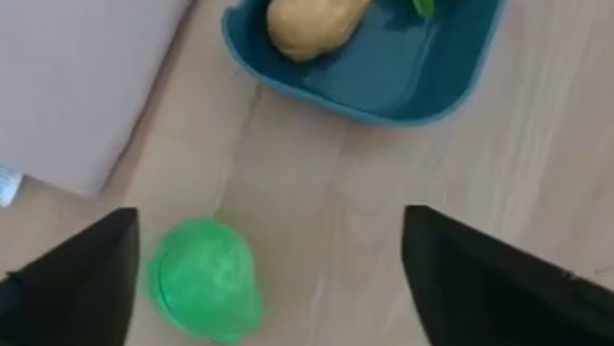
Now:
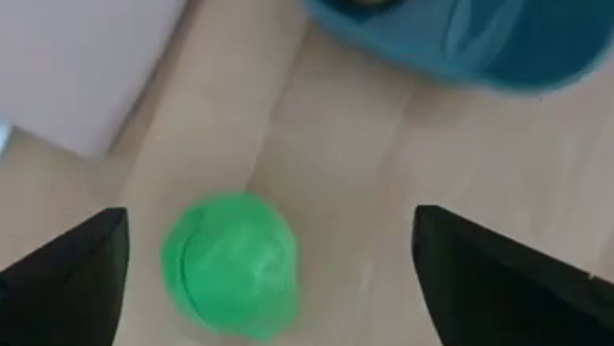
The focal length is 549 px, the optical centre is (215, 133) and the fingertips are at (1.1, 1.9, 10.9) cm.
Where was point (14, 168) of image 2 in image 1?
[25, 211]
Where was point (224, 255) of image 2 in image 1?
[191, 267]
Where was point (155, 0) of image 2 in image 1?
[132, 70]
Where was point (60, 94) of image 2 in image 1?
[60, 146]
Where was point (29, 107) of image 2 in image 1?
[34, 155]
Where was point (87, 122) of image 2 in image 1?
[81, 165]
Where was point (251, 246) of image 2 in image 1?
[212, 258]
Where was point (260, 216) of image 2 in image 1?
[218, 234]
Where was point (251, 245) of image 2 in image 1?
[212, 257]
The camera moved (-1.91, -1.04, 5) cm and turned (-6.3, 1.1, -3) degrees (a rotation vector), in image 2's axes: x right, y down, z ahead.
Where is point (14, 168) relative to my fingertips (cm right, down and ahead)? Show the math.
Match in image 1: (25, 211)
Lens distortion: small
With the camera's turn undone = (25, 211) rotated by (6.3, -1.1, 3) degrees = (13, 140)
Shift in y = 140 - 168 = -28 px
Pixels from centre = 140 - 133 = 7 px
Depth = (focal length * move down - pixels from centre * move ahead) / shift = (549 * (-1.04) - 7 * 5) / (-28) = (-570.96 - 35) / (-28) = -605.96 / (-28) = 21.6 cm
Right of the camera = (x - centre x) * depth / focal length = (14 - 215) * 21.6 / 549 = -7.9 cm
Down from the camera = (y - centre y) * depth / focal length = (168 - 133) * 21.6 / 549 = 1.4 cm
Offset = (right, down, depth) - fingertips = (-7.9, 1.4, 21.6) - (1.1, 1.9, 10.9) = (-9.0, -0.5, 10.7) cm
Between the fingers? no
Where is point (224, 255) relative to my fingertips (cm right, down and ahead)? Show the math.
Match in image 1: (191, 267)
Lens distortion: small
With the camera's turn undone = (191, 267) rotated by (6.3, -1.1, 3) degrees = (176, 203)
Shift in y = 203 - 255 = -52 px
Pixels from centre = 203 - 133 = 70 px
Depth = (focal length * move down - pixels from centre * move ahead) / shift = (549 * (-1.04) - 70 * 5) / (-52) = (-570.96 - 350) / (-52) = -920.96 / (-52) = 17.7 cm
Right of the camera = (x - centre x) * depth / focal length = (224 - 215) * 17.7 / 549 = 0.3 cm
Down from the camera = (y - centre y) * depth / focal length = (255 - 133) * 17.7 / 549 = 3.9 cm
Offset = (right, down, depth) - fingertips = (0.3, 3.9, 17.7) - (1.1, 1.9, 10.9) = (-0.8, 2.0, 6.8) cm
Between the fingers? no
